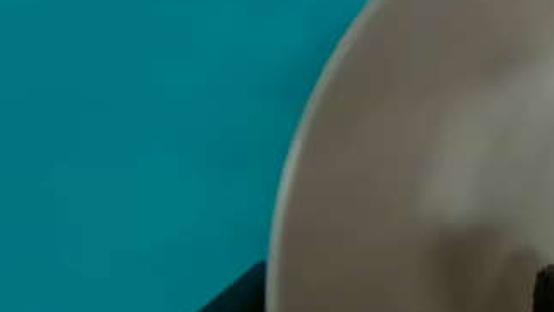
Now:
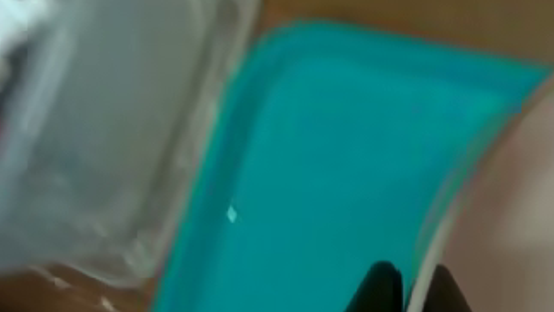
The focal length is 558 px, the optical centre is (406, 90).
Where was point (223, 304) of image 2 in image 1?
out of view
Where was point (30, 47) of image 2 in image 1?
out of view
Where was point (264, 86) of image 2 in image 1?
out of view
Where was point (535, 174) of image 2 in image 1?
moved
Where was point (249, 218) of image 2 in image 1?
[7, 10]
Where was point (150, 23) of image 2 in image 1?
out of view
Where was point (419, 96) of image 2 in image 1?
out of view
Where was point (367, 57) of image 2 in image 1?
out of view
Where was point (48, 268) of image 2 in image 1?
out of view
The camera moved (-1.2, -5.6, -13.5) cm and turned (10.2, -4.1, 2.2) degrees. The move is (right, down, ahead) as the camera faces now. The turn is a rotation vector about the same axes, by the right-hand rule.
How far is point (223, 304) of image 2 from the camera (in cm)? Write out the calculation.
Match in image 1: out of view, so can't triangulate
Depth by eye ~ 28.0 cm
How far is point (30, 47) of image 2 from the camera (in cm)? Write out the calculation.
Match in image 1: out of view, so can't triangulate
Depth by eye ~ 32.8 cm
